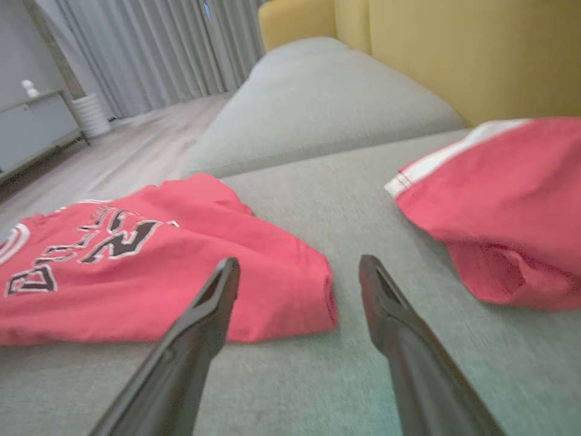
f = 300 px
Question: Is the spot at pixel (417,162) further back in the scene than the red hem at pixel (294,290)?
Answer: yes

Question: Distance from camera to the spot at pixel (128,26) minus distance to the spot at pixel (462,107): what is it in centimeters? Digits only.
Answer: 259.1

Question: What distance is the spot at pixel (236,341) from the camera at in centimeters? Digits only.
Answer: 16.6

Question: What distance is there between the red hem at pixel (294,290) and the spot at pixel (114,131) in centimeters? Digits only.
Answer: 350.9

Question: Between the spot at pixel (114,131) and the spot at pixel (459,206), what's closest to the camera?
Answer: spot at pixel (459,206)

